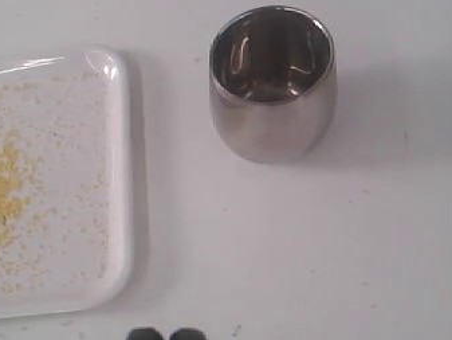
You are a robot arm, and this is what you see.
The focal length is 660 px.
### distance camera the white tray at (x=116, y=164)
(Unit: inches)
I'd estimate 17.6 in.

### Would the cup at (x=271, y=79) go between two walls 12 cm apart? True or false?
true

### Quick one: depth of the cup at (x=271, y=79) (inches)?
16.8 in from the camera.

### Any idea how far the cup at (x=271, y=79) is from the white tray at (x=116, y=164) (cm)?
~11.6 cm

